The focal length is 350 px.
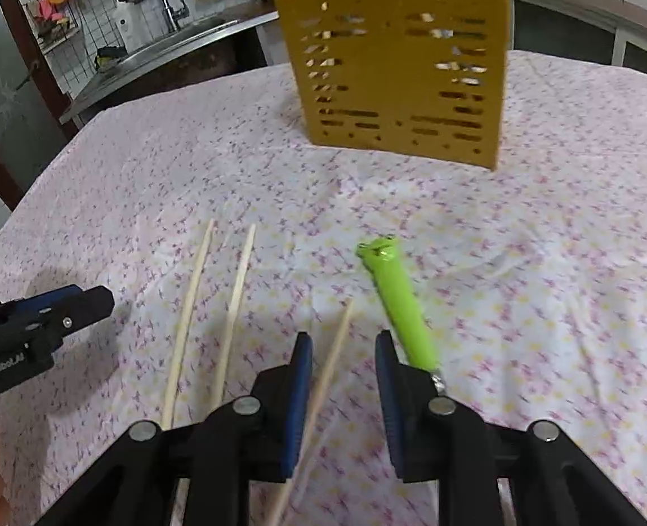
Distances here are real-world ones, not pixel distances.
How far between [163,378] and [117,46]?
150.2 centimetres

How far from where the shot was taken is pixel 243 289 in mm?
199

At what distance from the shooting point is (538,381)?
13.1 cm

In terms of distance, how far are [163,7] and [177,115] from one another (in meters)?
0.99

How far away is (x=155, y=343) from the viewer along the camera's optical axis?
0.19 metres

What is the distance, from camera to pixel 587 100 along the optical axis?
0.25 m

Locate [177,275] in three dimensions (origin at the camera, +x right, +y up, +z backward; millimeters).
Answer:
(-98, -9, -217)

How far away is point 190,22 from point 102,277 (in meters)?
1.29

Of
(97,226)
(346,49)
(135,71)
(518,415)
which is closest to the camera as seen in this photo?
(518,415)

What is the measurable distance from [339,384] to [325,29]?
0.21 metres

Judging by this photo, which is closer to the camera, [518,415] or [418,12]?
[518,415]

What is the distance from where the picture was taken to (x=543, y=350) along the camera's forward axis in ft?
0.46

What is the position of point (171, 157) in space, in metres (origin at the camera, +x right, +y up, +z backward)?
(-0.155, 0.105, -0.316)

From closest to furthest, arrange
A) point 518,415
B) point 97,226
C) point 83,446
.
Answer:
point 518,415, point 83,446, point 97,226

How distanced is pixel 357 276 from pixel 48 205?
16.31 inches

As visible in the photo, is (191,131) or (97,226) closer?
(97,226)

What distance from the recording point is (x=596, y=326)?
136mm

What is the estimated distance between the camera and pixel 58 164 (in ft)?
1.38

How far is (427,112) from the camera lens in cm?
21.3

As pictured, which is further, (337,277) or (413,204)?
(413,204)

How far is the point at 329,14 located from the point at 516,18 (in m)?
1.27

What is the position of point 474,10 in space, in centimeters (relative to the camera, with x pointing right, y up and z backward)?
(8.3, 14.2, -14.3)

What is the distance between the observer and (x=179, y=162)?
30.6 centimetres
